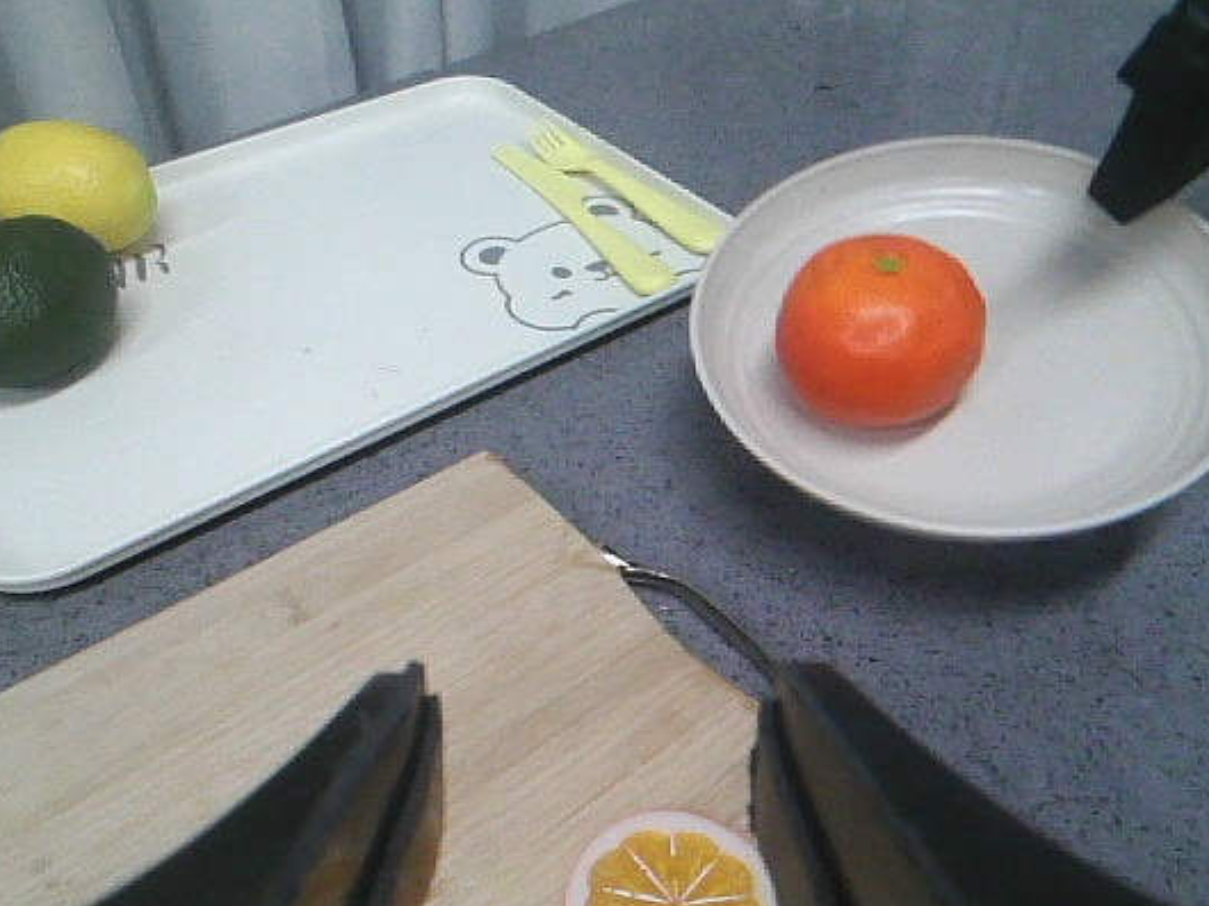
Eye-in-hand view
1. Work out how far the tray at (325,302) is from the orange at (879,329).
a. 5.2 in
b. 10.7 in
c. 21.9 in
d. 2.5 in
b
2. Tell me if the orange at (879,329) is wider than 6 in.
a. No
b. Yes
a
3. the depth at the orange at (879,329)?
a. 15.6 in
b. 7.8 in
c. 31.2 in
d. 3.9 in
a
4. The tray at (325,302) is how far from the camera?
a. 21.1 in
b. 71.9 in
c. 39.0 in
a
